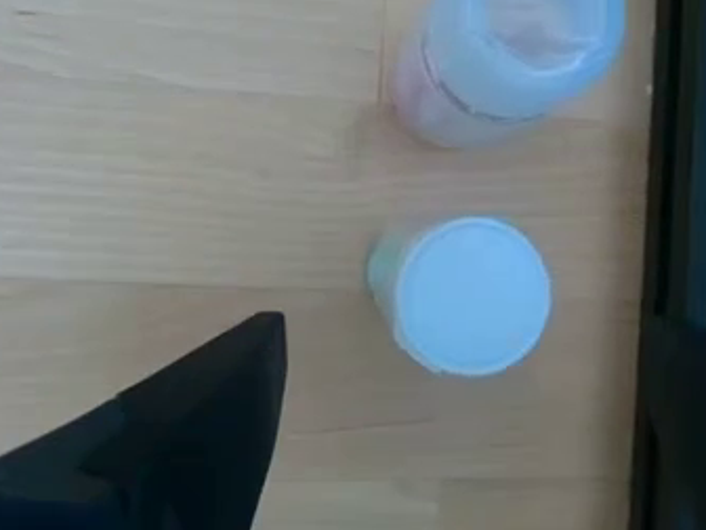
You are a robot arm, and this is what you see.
[request] Need depth of the white cap seen at (473, 278) from the camera.
[reply] about 10.8 cm
[request] gripper aperture needed for the white cap seen at (473, 278)?
[reply] about 2.6 cm
